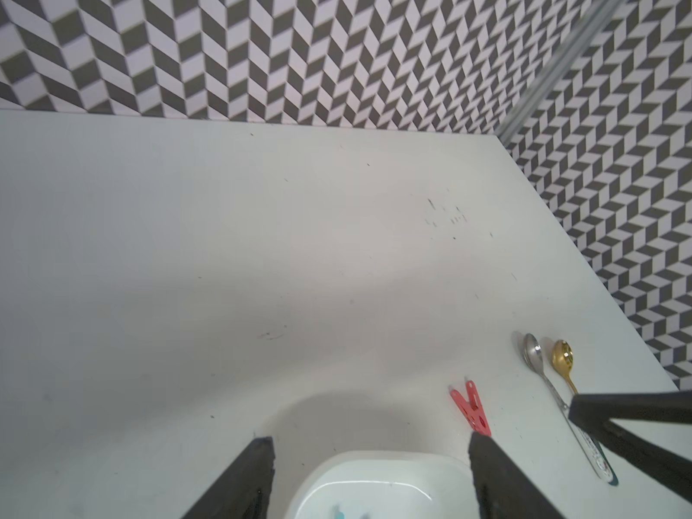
* **the spot at 559,269 camera distance:** 516mm
* **camera-to-spot at 130,501 distance:** 195mm
* **distance camera to the spot at 279,61:** 393mm
* **deeper object, the spot at 651,192 vs the spot at 270,219:** the spot at 651,192
* **camera-to-spot at 495,490 distance:** 67mm
